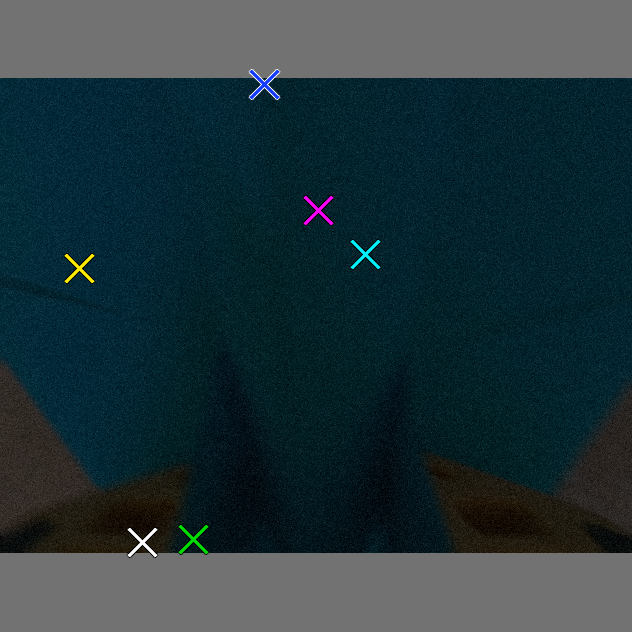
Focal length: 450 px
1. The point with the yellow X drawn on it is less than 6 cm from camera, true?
no
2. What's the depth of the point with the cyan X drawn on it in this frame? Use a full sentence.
Seen from the camera, the point with the cyan X drawn on it lies at a depth of 7.8 cm.
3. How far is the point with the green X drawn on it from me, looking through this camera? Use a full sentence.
In this image, the depth of the point with the green X drawn on it is roughly 6.5 cm.
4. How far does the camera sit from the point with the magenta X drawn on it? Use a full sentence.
The z-distance from the camera to the point with the magenta X drawn on it is 7.4 cm.
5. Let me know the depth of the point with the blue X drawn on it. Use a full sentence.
The camera depth at the point with the blue X drawn on it is 6.9 cm.
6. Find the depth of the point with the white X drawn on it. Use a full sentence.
The image puts the point with the white X drawn on it at a depth of 6.1 cm.
